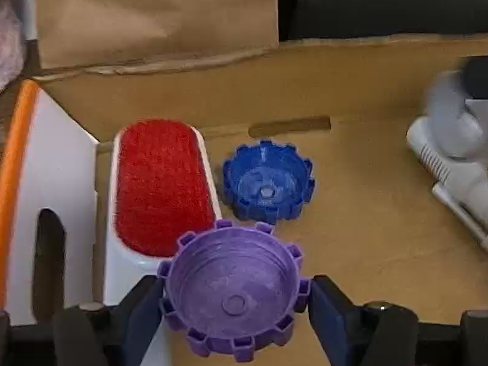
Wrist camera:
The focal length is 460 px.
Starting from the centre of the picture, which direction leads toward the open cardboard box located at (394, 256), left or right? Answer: Right
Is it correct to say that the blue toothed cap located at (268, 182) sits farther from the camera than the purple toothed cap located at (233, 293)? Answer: Yes
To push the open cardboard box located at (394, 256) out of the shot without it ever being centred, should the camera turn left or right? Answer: Left
